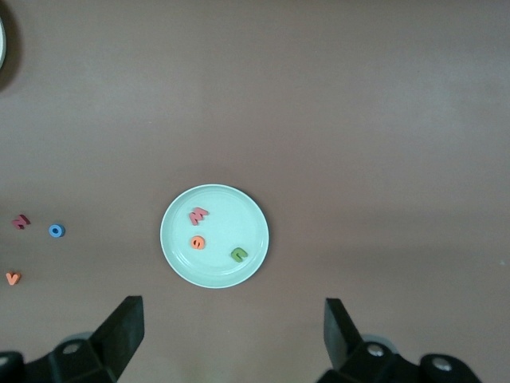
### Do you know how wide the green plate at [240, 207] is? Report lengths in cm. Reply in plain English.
19.9 cm wide.

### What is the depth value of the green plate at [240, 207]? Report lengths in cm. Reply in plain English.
I'd estimate 57.2 cm.

